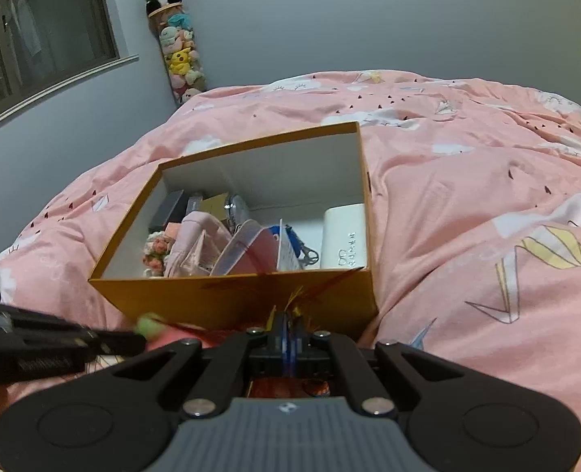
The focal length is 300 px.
farther one between pixel (142, 80) and pixel (83, 154) - pixel (142, 80)
range to pixel (319, 129) - 35 cm
pixel (142, 80) distance from pixel (139, 35) - 38 cm
